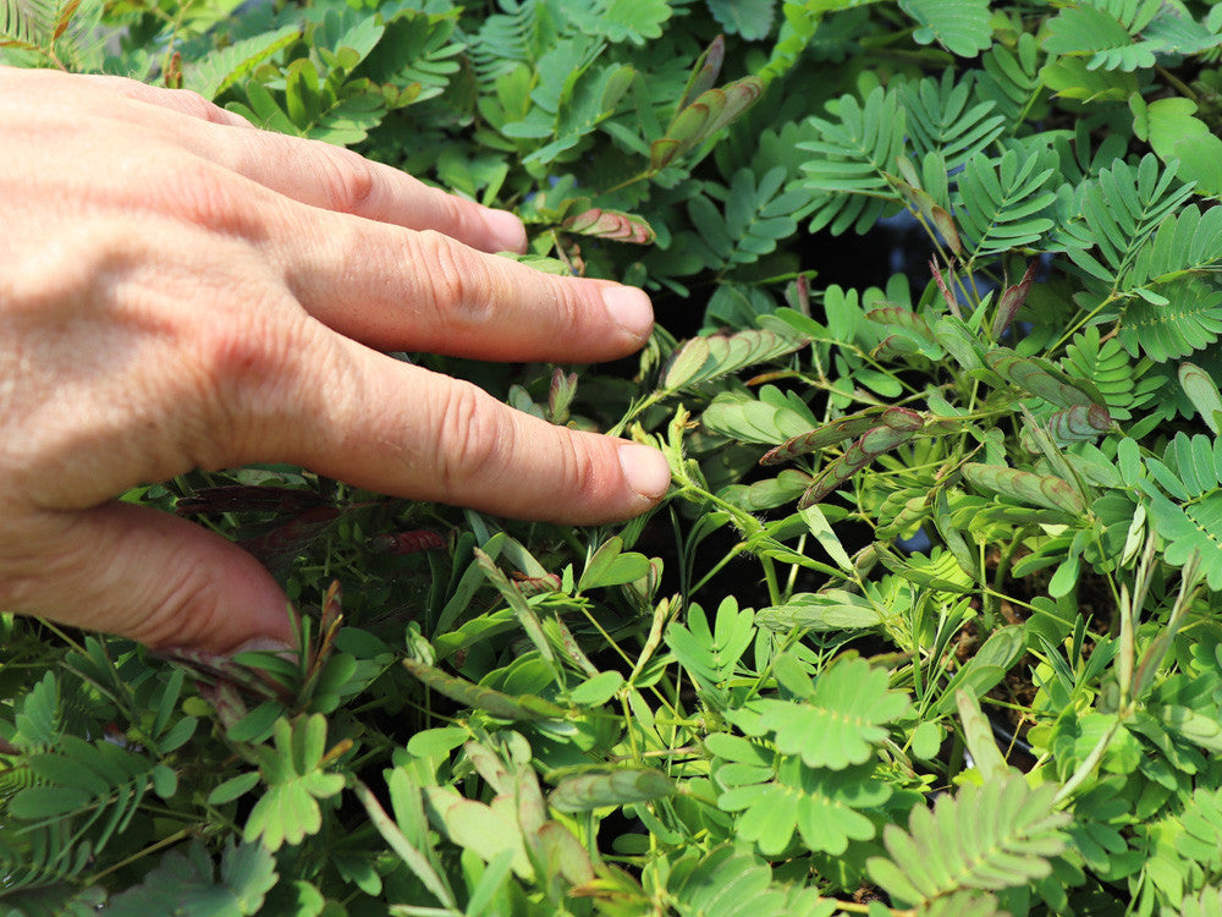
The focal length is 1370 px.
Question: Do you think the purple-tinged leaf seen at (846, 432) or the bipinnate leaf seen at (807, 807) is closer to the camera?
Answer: Looks like the bipinnate leaf.

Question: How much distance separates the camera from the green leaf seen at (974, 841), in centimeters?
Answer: The depth is 22.6 cm.

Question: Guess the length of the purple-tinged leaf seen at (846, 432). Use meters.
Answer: About 0.034 m.

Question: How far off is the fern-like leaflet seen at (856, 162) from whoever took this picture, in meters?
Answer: 0.332 m from the camera.

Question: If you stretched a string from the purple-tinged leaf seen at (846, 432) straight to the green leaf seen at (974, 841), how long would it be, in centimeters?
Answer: Around 9.0 cm.

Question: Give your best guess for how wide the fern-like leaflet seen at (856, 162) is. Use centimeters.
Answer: I'd put it at 2.3 cm.

